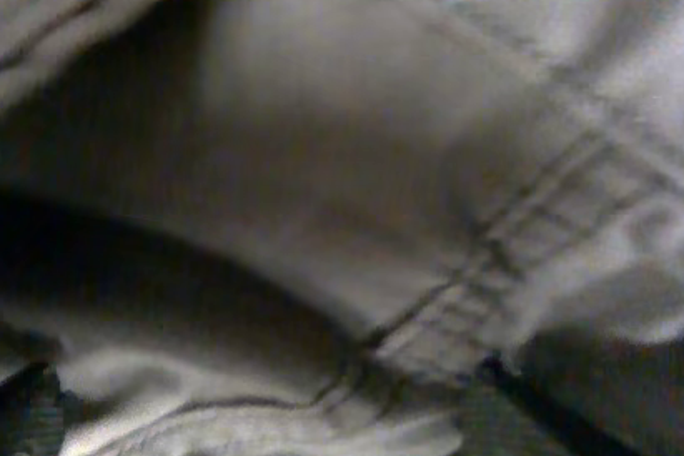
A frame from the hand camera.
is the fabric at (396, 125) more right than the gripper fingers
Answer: yes
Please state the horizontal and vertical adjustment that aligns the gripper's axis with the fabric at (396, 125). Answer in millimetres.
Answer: right 21 millimeters; up 45 millimeters
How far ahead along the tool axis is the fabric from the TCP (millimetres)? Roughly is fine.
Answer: 10 millimeters
